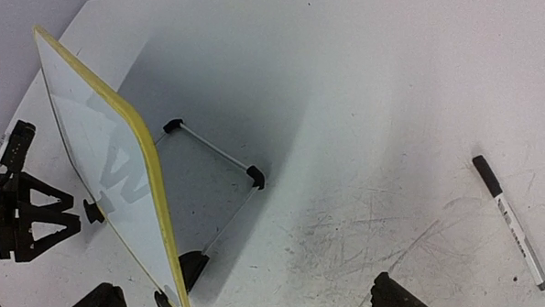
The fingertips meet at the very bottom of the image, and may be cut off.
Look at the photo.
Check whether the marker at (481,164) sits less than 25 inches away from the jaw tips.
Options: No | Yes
Yes
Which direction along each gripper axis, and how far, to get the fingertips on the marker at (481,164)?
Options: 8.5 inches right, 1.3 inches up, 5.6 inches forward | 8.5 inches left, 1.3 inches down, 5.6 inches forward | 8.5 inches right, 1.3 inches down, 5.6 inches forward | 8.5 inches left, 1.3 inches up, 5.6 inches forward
8.5 inches right, 1.3 inches down, 5.6 inches forward
